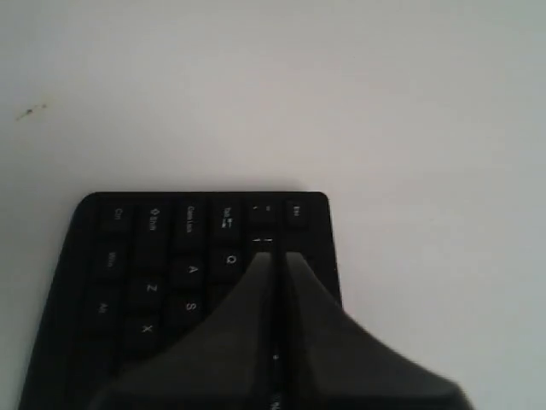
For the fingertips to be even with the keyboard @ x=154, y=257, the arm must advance 3.4 in.
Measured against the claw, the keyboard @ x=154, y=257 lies left.
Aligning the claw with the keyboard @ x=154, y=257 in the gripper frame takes 2.3 in left and 1.3 in down.
